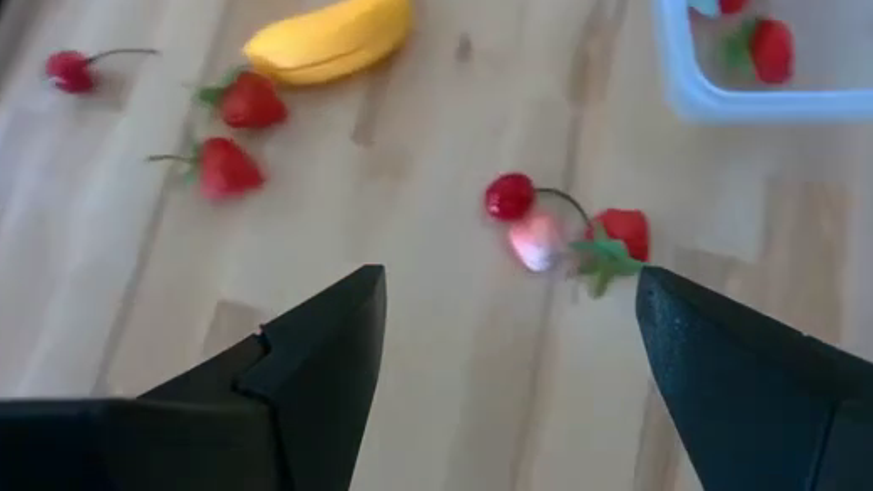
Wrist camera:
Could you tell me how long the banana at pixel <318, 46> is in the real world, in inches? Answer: 3.5 in
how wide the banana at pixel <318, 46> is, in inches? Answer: 1.4 in
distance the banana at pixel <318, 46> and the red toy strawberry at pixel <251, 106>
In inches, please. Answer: 1.8 in
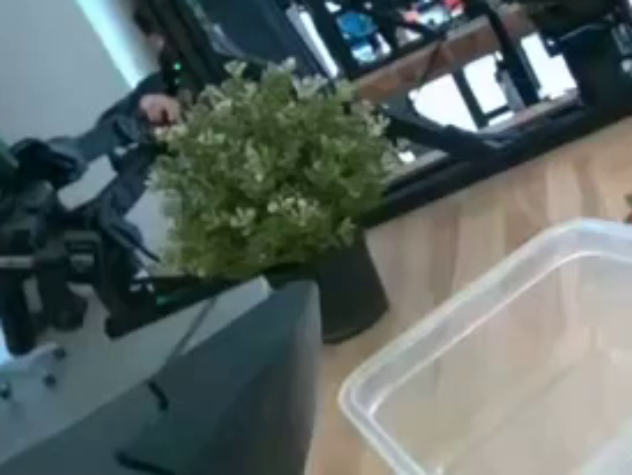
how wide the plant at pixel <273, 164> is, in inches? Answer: 6.2 in
